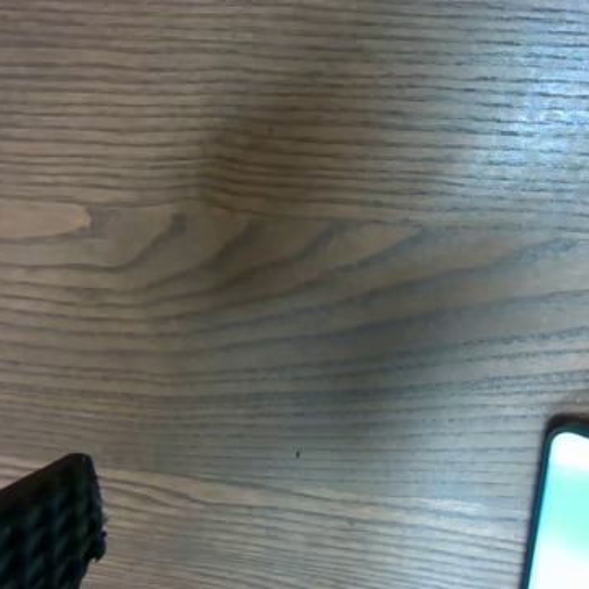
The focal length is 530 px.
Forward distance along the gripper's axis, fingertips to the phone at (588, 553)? 8.5 cm
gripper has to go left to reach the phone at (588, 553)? no
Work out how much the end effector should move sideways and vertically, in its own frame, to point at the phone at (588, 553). 10.0 cm to the right, 12.8 cm down
